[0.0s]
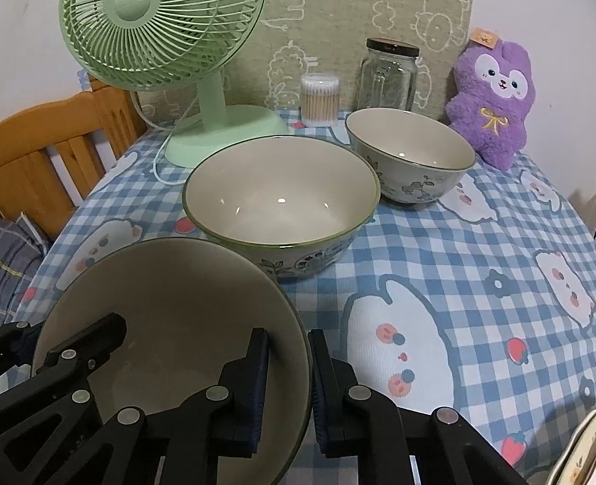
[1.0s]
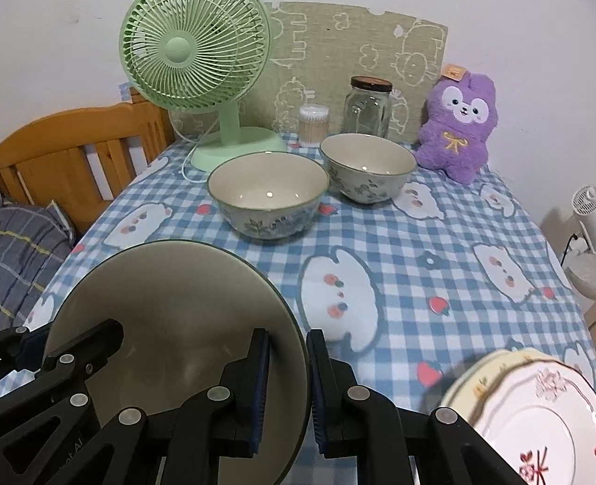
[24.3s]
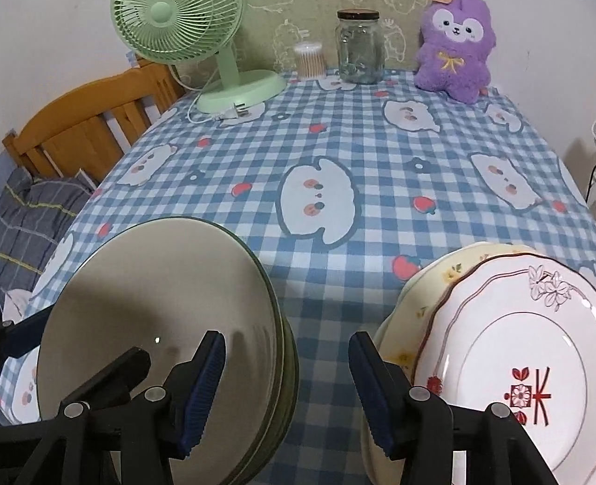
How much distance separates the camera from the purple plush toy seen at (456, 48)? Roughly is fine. Roughly 34 cm
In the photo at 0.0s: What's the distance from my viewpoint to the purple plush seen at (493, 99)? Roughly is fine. Roughly 30 cm
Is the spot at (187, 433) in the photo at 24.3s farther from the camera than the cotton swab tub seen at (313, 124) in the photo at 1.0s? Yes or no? No
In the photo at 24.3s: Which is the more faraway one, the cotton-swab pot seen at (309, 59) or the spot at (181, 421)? The cotton-swab pot seen at (309, 59)
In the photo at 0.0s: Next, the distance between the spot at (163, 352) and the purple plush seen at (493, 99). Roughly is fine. Roughly 47 cm
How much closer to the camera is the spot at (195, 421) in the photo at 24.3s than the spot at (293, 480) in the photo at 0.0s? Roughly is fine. 5 cm
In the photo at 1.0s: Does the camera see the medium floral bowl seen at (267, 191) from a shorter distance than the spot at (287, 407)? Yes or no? No
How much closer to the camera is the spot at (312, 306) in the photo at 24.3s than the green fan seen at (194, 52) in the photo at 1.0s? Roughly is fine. 7 cm
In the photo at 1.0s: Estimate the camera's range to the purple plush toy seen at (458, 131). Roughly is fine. Roughly 41 cm
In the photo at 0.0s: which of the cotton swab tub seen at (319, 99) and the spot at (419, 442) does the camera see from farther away The cotton swab tub seen at (319, 99)
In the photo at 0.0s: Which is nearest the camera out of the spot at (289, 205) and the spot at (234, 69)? The spot at (289, 205)
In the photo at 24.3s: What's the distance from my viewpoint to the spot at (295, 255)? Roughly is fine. Roughly 23 cm
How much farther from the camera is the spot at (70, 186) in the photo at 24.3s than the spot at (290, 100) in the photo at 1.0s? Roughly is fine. 22 cm
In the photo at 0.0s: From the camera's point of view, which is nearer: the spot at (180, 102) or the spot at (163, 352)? The spot at (163, 352)
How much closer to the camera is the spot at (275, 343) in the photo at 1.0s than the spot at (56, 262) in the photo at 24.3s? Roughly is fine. 17 cm
